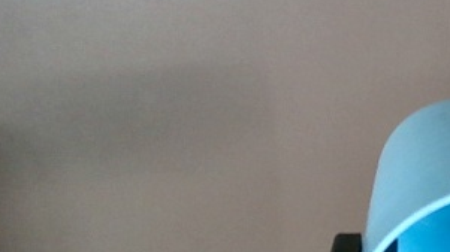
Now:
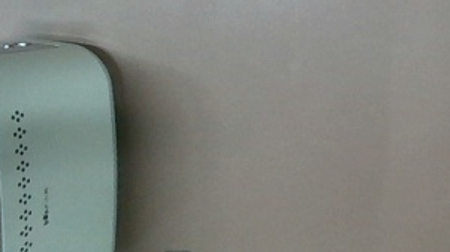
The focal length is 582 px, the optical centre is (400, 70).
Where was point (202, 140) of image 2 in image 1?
[48, 204]
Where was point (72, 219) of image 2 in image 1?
out of view
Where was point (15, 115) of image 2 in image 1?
out of view
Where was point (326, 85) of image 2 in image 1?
[192, 115]
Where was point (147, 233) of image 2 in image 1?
out of view
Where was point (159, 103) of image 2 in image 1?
out of view
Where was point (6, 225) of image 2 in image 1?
out of view
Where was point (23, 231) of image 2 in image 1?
out of view
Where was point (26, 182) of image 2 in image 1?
out of view
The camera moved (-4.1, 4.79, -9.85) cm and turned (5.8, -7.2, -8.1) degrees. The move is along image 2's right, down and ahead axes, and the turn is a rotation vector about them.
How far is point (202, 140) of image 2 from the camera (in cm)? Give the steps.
Same point in image 1: (48, 204)
Lens distortion: too large to triangulate
Depth ≈ 58.5 cm
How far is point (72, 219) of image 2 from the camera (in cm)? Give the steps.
Same point in image 1: out of view, so can't triangulate
Depth ≈ 51.2 cm
